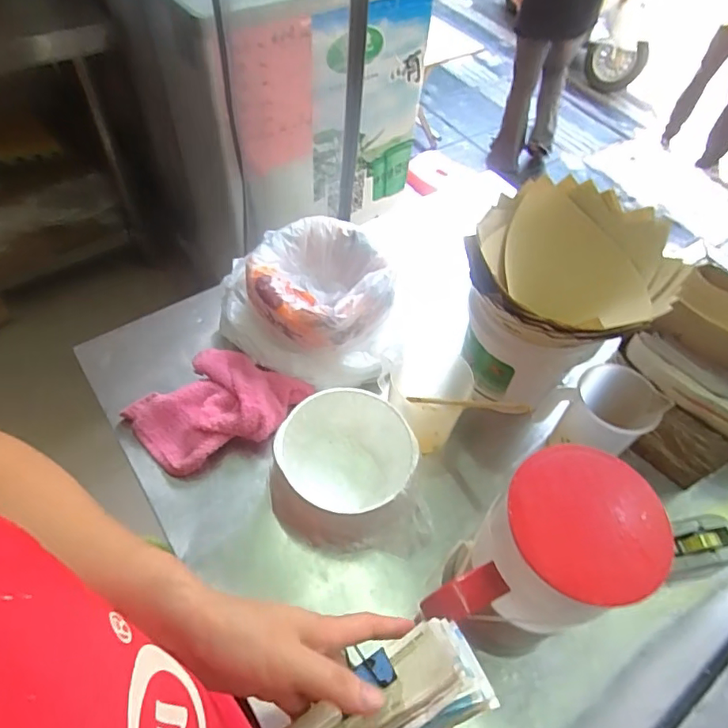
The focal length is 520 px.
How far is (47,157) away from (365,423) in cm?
159.8

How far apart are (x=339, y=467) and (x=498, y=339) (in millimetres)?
250

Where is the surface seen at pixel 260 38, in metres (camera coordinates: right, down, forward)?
(-0.203, -0.640, 1.031)

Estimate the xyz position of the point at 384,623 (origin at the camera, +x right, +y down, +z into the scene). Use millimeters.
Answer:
(14, 178, 361)

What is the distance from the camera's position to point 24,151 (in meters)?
1.649

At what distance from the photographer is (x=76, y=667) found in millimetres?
202

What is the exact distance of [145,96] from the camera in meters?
1.306

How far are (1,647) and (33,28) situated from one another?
4.951ft

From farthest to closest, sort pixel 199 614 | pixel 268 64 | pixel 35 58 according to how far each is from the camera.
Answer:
pixel 35 58, pixel 268 64, pixel 199 614

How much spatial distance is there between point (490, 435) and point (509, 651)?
0.850 feet

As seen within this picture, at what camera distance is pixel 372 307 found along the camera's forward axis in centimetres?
66.3

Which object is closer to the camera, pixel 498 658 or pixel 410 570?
pixel 498 658

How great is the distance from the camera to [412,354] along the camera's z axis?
142.8cm

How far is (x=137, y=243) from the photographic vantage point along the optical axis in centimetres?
174.8

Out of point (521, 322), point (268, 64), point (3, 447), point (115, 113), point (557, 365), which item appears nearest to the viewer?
point (3, 447)

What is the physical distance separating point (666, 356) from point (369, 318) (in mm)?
349

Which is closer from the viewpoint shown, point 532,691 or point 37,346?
point 532,691

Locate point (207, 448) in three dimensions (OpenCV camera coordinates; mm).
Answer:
(-186, 101, 626)

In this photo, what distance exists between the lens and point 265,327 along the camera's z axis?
683mm

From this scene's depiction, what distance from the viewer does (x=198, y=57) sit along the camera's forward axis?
1.006m

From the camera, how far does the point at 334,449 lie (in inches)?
25.84

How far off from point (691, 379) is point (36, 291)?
1.833 metres

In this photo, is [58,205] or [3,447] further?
[58,205]
